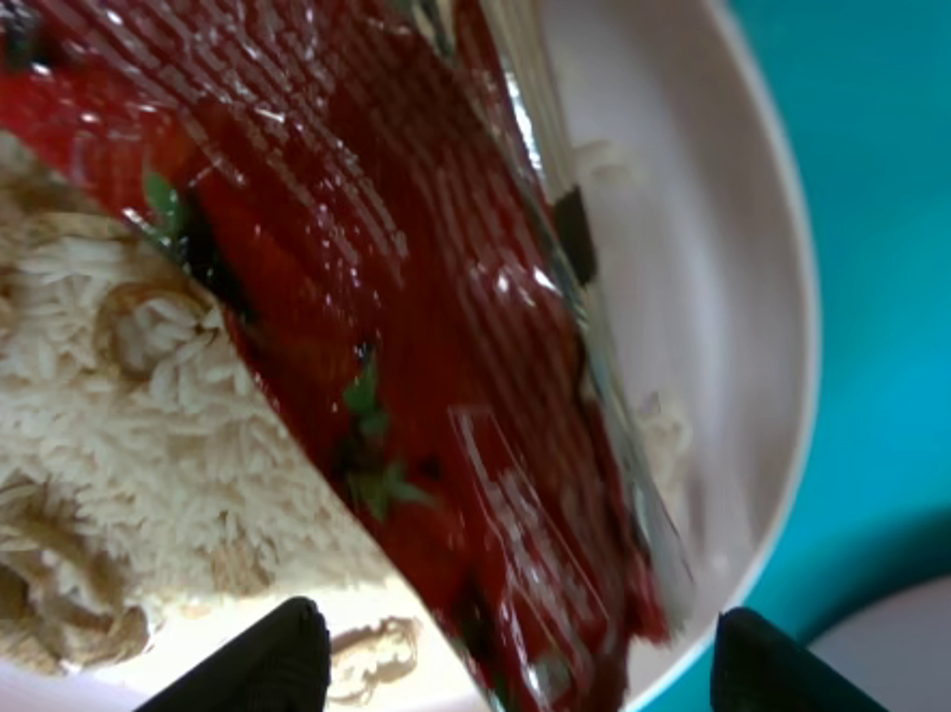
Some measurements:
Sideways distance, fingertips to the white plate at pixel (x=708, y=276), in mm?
Right 27 mm
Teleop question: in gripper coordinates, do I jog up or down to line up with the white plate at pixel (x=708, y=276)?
Up
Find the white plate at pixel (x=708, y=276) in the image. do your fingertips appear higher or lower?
Lower
